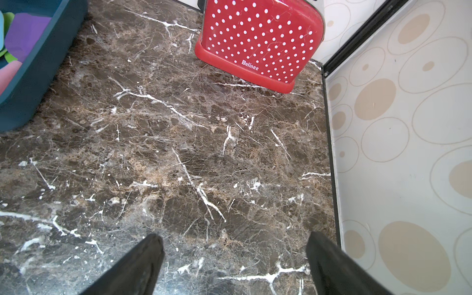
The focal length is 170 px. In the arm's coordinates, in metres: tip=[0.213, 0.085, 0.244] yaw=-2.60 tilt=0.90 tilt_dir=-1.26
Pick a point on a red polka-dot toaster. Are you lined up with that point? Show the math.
Red polka-dot toaster: at (261, 38)
Where the gripper would land if lowered straight down: (200, 227)
Error right in the image ≈ 0.085 m
Error up in the image ≈ 0.341 m
Image right, in the arm's axes = (cos(yaw), sin(yaw)) = (cos(-2.60), sin(-2.60)) = (-0.857, -0.516)
Image up, in the arm's axes = (-sin(yaw), cos(yaw)) = (0.516, -0.857)
Move = error right * image right + error up * image up = 0.085 * (-0.857, -0.516) + 0.341 * (0.516, -0.857) = (0.103, -0.336) m
Target = tip + move = (0.213, 0.085) + (0.103, -0.336) = (0.316, -0.251) m
Distance to move = sqrt(0.103^2 + (-0.336)^2) = 0.351 m
Lined up (within 0.02 m)? 0.351 >= 0.02, so no
